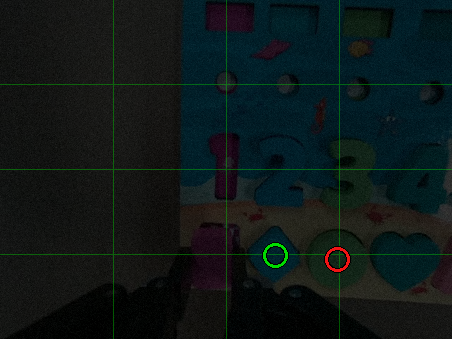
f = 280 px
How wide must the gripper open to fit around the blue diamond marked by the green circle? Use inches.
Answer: 1.1in.
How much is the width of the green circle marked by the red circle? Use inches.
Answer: 1.5in.
